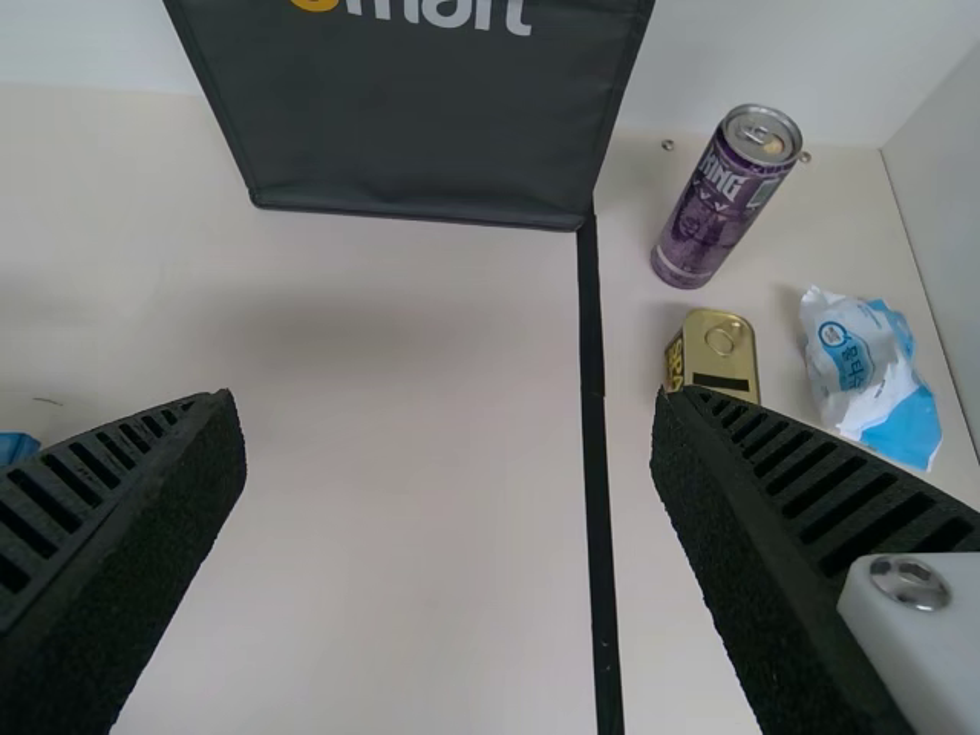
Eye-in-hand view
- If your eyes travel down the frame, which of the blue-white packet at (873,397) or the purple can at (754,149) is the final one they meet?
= the blue-white packet
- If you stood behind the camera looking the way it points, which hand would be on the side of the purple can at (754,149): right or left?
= right
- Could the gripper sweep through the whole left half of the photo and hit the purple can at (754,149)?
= no
